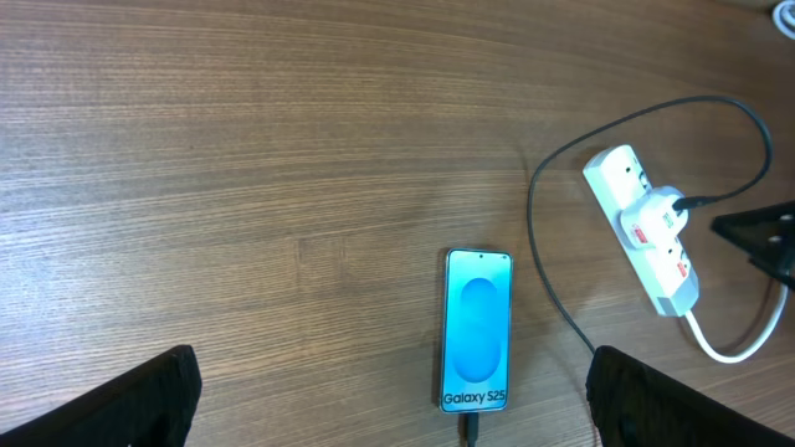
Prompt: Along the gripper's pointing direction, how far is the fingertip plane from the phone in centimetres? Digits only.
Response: 21.5

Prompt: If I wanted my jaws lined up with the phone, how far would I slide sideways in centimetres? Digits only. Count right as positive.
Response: 7.1

